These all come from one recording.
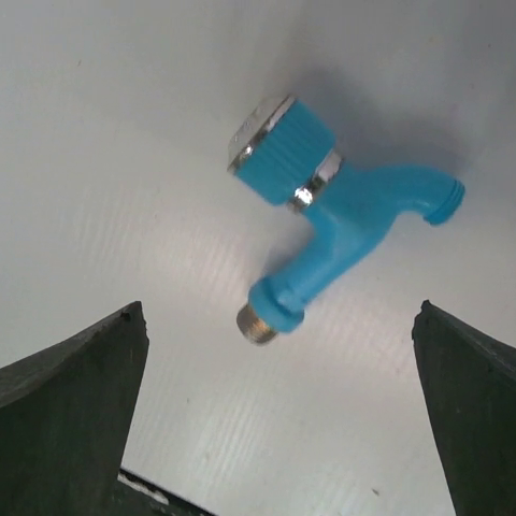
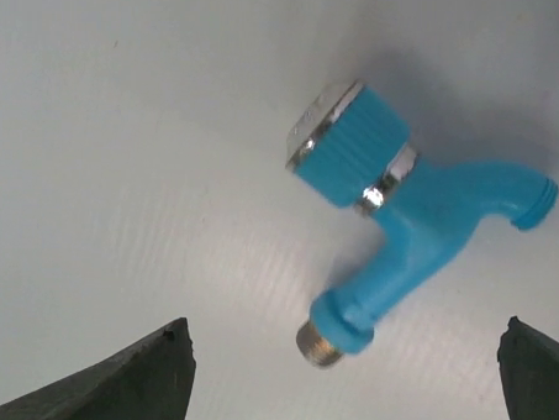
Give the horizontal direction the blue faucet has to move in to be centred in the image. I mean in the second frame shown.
Left.
